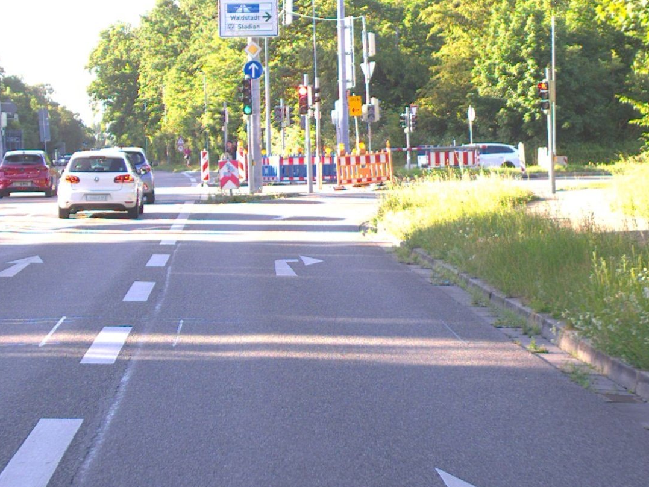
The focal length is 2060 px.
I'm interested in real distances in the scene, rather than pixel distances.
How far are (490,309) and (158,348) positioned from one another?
196 inches

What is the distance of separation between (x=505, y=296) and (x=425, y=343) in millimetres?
4128

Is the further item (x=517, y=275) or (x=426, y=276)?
(x=426, y=276)

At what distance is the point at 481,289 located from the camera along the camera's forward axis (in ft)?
75.2

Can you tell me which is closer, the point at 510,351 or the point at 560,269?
the point at 510,351

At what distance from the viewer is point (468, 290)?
75.1ft

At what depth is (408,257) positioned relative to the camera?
2938 centimetres

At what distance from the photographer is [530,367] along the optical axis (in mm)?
14940

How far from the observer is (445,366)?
14965 millimetres

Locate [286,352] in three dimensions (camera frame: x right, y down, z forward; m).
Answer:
(-0.29, 0.84, 15.94)

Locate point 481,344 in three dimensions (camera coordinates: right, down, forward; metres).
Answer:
(1.27, 0.81, 16.72)

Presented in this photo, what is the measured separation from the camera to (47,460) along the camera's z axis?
10406 millimetres

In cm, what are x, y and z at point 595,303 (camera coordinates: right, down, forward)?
(216, 48, 1657)

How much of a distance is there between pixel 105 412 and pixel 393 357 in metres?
3.88

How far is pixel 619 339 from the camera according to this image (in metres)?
14.6

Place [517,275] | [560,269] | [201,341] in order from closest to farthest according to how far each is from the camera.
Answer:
[201,341]
[560,269]
[517,275]

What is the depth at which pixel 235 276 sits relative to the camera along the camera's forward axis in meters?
24.9

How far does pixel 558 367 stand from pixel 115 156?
30693 mm

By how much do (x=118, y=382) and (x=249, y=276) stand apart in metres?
10.9

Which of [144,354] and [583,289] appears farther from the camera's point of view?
[583,289]

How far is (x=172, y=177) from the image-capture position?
54448 mm

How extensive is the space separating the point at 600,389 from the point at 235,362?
9.96 ft

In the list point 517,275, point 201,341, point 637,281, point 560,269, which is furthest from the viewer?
point 517,275
